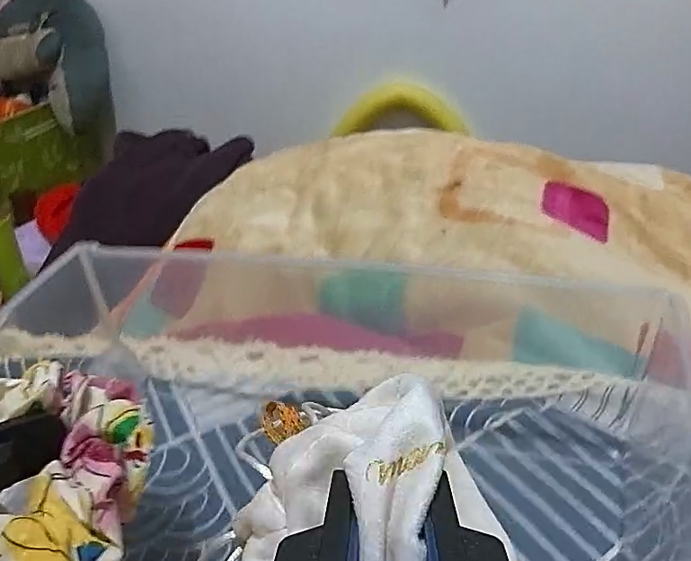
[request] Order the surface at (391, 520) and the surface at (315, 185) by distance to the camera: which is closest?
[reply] Closer: the surface at (391, 520)
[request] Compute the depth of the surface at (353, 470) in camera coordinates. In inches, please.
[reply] Close to 4.3 in.
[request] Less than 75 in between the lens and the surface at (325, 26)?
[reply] Yes.
